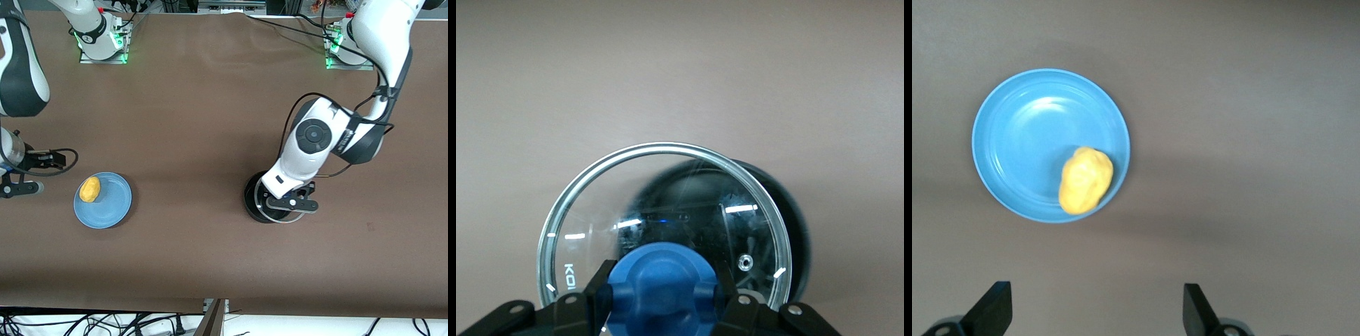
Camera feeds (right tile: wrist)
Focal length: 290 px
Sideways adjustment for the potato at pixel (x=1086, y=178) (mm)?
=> 28 millimetres to the left
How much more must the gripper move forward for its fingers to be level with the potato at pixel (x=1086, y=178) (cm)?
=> about 19.8 centimetres
